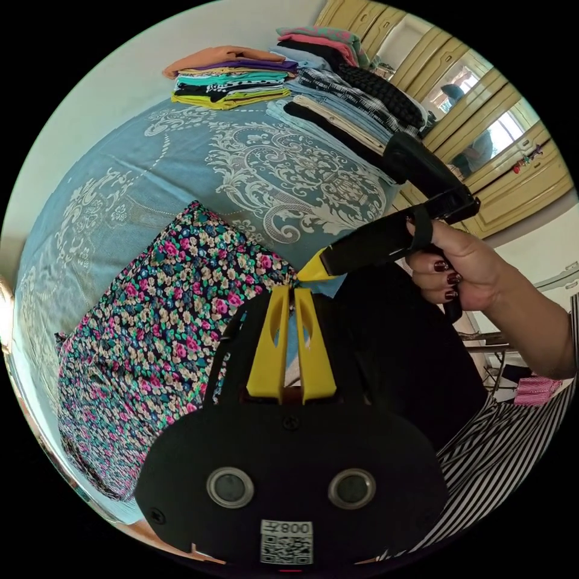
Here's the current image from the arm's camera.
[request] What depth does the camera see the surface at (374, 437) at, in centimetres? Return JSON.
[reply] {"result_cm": 4.1}
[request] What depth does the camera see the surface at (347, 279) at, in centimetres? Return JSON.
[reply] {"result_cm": 26.5}
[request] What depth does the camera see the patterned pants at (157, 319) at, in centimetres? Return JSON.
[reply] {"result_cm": 16.9}
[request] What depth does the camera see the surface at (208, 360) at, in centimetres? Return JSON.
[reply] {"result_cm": 17.6}
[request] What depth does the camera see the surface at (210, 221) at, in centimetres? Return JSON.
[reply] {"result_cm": 19.3}
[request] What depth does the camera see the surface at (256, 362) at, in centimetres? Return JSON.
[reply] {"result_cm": 7.2}
